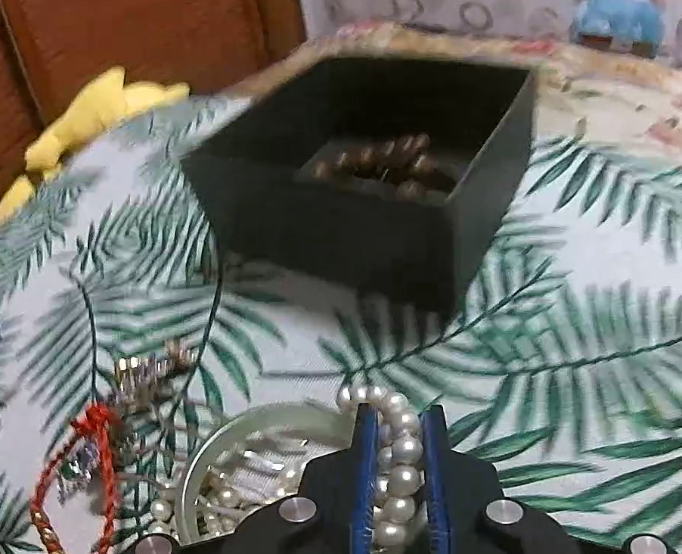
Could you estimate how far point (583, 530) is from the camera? 109 mm
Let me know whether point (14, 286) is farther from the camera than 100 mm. yes
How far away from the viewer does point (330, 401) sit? 162 mm
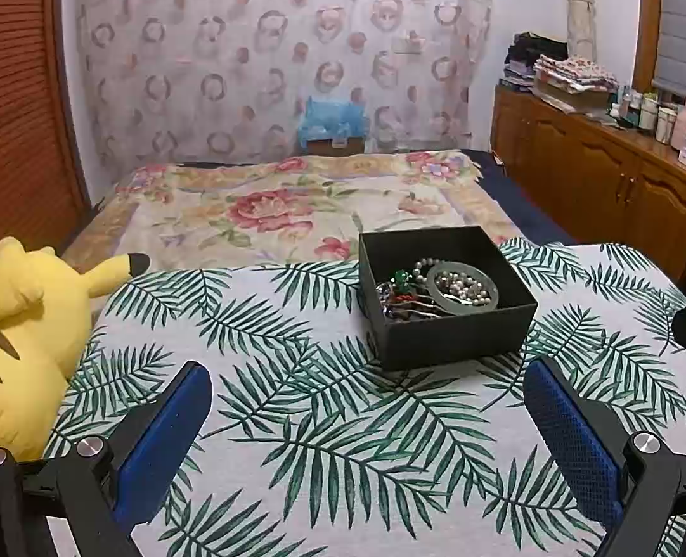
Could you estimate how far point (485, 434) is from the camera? 258 mm
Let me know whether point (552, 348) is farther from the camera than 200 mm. yes
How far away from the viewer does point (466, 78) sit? 1942 mm
